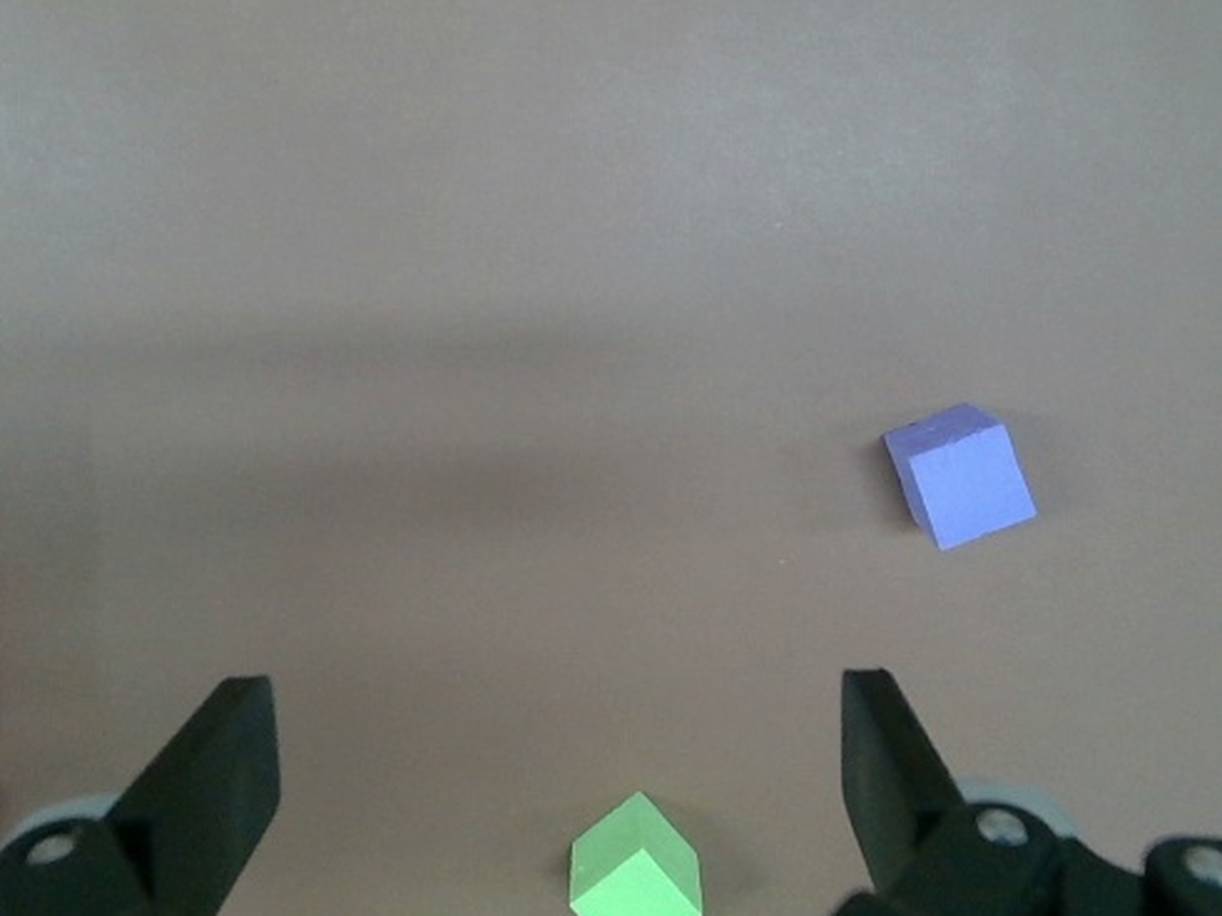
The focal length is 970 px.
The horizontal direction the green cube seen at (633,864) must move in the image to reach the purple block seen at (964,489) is right.
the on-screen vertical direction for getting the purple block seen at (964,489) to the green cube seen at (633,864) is down
